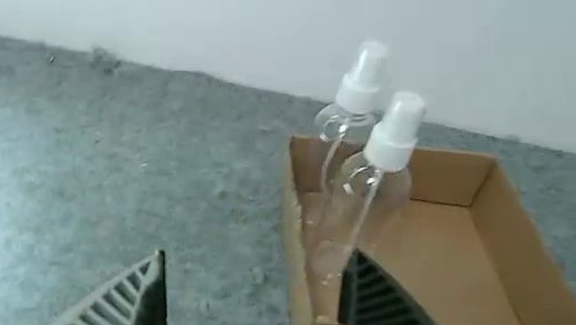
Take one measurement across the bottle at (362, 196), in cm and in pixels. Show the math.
Physical size ≈ 4.5 cm
Edge pixels: (332, 177), (393, 217)
Size in pixels = sqrt((393 - 332)^2 + (217 - 177)^2) = 73 px
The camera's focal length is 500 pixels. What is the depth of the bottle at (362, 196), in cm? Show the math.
Depth = focal length * physical size / size in pixels = 500 * 4.5 / 73 = 30.8 cm
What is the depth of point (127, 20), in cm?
51.0
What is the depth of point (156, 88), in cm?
50.4
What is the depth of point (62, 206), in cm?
37.7
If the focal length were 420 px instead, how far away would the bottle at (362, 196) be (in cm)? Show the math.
Depth = focal length * physical size / size in pixels = 420 * 4.5 / 73 = 25.9 cm
